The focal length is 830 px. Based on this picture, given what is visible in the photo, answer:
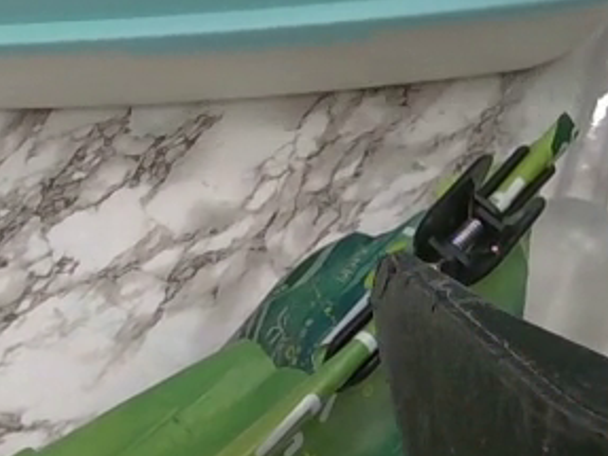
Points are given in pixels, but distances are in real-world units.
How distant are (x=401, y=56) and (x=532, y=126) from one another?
8.8 cm

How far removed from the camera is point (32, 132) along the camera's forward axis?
49.2cm

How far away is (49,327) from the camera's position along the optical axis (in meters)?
0.434

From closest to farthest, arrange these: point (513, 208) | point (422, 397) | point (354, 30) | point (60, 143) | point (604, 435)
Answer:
point (604, 435) → point (422, 397) → point (513, 208) → point (354, 30) → point (60, 143)

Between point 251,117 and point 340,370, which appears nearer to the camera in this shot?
point 340,370

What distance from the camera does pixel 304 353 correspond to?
295 millimetres

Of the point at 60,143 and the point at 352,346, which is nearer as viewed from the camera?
the point at 352,346

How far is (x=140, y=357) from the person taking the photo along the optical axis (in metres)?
0.426

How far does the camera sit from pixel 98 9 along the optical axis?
0.376 meters

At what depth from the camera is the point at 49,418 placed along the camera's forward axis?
41.1 cm

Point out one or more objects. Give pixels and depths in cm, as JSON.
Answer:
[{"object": "black clip", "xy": [484, 221], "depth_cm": 24.2}]

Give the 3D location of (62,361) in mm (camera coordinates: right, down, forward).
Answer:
(-126, 70, 425)

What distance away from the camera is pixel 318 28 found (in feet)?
1.249

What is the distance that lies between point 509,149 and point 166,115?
0.197m

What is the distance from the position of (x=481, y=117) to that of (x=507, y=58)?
36mm

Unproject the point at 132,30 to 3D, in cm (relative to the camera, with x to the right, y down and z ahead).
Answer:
(-8.0, -9.2, 37.6)

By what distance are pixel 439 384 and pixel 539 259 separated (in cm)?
33.8

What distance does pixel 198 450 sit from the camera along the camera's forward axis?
0.842ft
